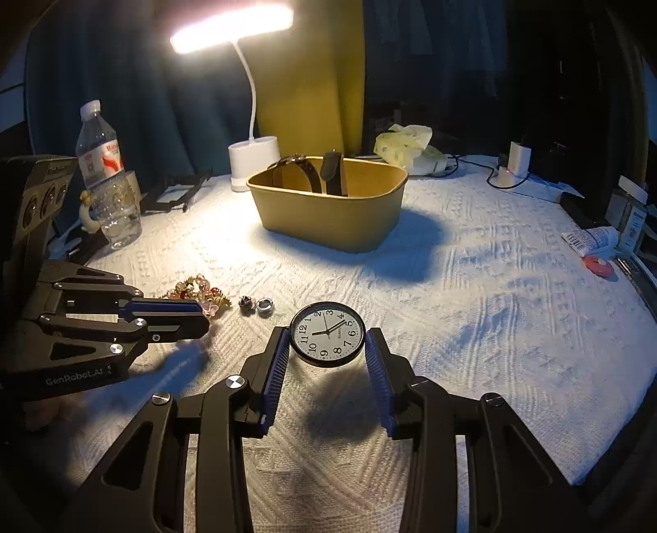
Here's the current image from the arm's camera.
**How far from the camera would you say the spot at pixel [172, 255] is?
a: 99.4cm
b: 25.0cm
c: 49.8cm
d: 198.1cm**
b

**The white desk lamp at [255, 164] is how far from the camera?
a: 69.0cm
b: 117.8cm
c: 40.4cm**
c

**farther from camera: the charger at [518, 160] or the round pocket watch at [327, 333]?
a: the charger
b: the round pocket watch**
a

